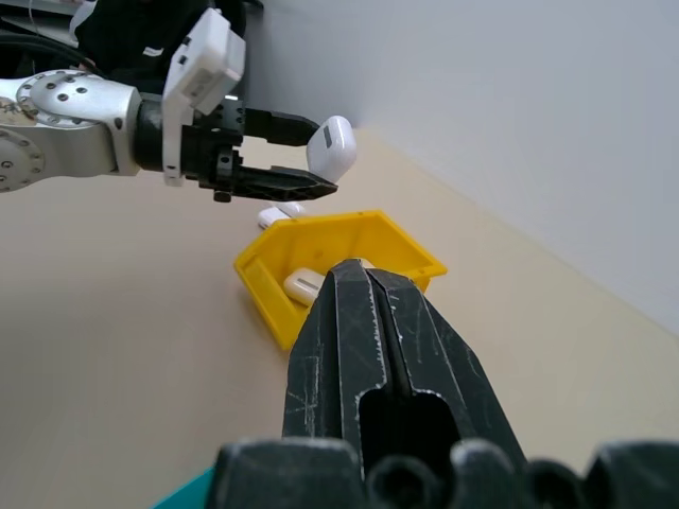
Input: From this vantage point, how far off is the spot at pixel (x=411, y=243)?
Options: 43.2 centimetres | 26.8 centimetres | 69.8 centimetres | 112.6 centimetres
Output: 43.2 centimetres
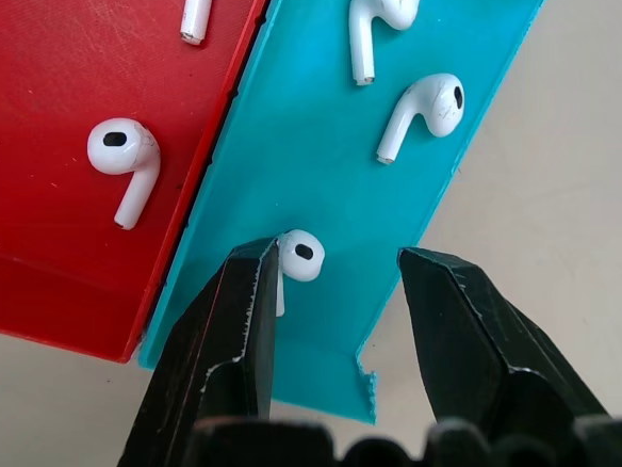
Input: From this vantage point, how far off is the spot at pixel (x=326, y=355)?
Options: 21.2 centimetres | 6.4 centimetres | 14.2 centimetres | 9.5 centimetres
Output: 14.2 centimetres
